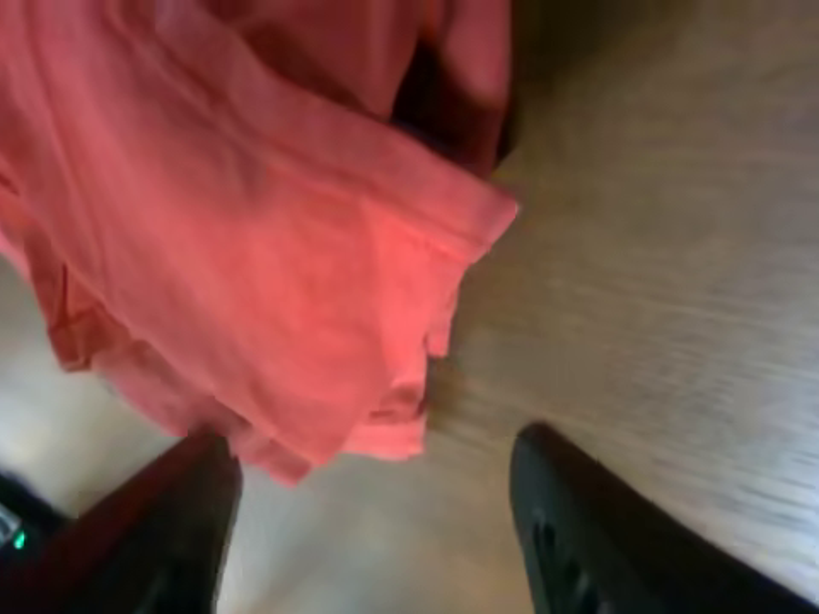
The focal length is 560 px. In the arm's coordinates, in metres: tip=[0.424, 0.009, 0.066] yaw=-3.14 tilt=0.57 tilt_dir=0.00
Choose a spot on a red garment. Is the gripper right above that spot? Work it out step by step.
Red garment: at (304, 246)
Where the gripper would land: (526, 331)
Gap right in the image ≈ -0.041 m
Gap up in the image ≈ 0.031 m
Image right, in the arm's axes = (cos(yaw), sin(yaw)) = (cos(-3.14), sin(-3.14)) = (-1.000, -0.002)
Image up, in the arm's axes = (-sin(yaw), cos(yaw)) = (0.002, -1.000)
Move = gap right * image right + gap up * image up = -0.041 * (-1.000, -0.002) + 0.031 * (0.002, -1.000) = (0.041, -0.031) m
Target = tip + move = (0.424, 0.009) + (0.041, -0.031) = (0.465, -0.022) m
Length of the move = sqrt(0.041^2 + (-0.031)^2) = 0.051 m
Lined up (within 0.02 m)? 0.051 >= 0.02, so no
